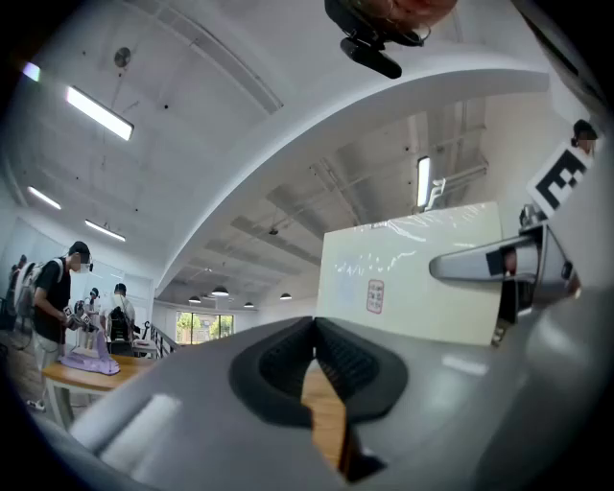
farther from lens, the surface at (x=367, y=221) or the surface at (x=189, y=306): the surface at (x=189, y=306)
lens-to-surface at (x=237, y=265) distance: 18.0 ft
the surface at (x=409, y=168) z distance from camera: 7.8 ft
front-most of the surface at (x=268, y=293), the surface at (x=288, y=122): the surface at (x=288, y=122)
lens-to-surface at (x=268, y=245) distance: 15.6 ft
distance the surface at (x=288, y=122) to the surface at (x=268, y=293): 24.1 ft
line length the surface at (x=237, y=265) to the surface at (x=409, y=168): 20.6 ft
